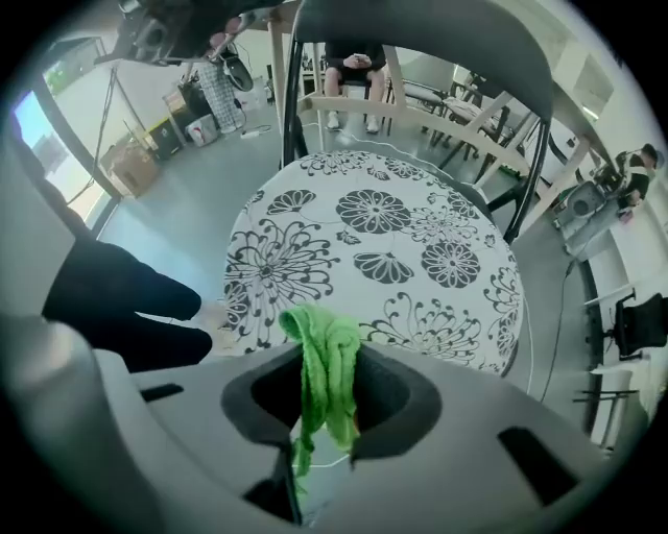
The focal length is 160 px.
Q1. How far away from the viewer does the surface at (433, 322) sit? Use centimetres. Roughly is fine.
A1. ~14 cm

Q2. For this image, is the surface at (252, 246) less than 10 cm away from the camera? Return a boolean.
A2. false

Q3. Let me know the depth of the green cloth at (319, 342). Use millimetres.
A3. ~90 mm

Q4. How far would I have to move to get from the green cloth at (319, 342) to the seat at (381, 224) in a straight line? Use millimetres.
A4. ~160 mm

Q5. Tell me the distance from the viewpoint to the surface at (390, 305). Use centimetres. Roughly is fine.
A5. ~15 cm

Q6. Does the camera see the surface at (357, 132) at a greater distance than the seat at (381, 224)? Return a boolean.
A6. true

